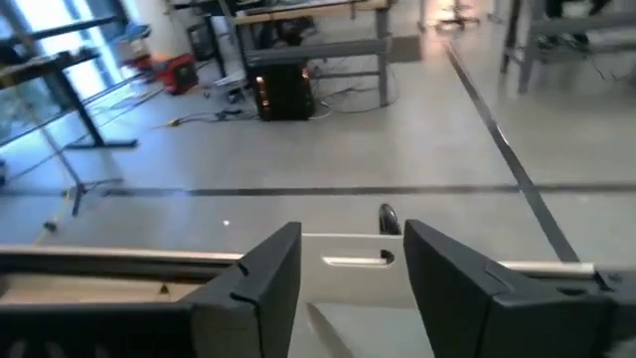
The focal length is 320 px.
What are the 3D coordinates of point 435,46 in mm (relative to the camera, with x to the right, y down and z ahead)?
(1541, -1843, 4443)

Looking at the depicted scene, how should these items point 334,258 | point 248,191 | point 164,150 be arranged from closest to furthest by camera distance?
point 334,258 → point 248,191 → point 164,150

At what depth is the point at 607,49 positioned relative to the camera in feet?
9.37

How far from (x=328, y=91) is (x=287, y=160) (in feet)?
4.35

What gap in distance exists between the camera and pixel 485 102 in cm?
275.0

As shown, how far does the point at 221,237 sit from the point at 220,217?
184 millimetres

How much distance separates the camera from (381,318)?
276 mm

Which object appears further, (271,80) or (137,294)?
(271,80)

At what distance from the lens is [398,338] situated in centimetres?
26.0

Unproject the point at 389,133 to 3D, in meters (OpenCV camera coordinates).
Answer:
(0.499, -0.353, 2.493)

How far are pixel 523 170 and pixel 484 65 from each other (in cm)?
214.9

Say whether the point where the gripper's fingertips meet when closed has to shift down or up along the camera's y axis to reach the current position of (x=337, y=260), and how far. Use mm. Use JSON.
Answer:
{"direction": "down", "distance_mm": 49}

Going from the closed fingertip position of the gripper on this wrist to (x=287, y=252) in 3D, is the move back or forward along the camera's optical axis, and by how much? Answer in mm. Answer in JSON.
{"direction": "back", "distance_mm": 29}

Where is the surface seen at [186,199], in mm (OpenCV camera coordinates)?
(-889, 128, 2072)

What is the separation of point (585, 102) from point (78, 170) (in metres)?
4.11

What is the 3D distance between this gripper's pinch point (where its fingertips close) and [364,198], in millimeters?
1774

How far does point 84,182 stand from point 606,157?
11.613 feet

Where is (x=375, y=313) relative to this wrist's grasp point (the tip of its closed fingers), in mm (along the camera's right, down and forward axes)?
(34, 98, 171)

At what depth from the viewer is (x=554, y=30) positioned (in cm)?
264.1

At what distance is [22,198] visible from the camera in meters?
2.33

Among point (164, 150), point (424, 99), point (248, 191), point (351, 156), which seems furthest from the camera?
point (424, 99)

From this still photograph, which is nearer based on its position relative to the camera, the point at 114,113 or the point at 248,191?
the point at 248,191

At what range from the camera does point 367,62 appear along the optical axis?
11.125 ft

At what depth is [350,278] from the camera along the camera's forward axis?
27.2cm

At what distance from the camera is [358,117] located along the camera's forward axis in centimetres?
280.7

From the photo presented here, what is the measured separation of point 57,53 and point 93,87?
181.1cm

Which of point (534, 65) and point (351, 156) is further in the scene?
point (534, 65)
